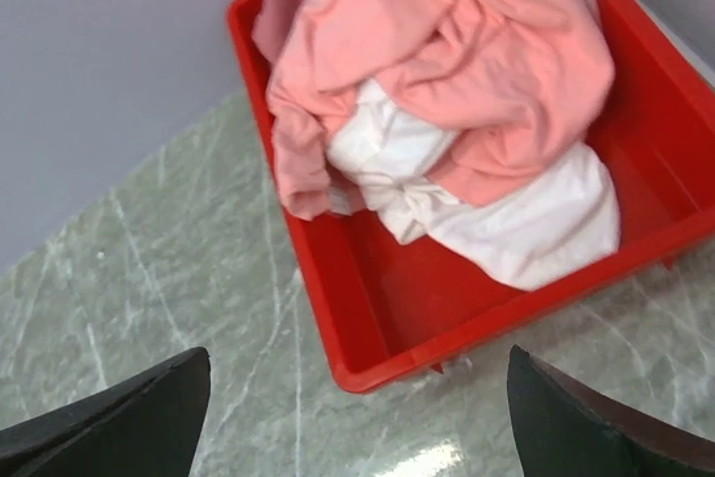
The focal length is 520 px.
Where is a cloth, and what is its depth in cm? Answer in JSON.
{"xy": [502, 63], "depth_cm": 38.4}
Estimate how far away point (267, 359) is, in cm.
48.2
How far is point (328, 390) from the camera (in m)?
0.447
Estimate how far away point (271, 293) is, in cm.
50.2
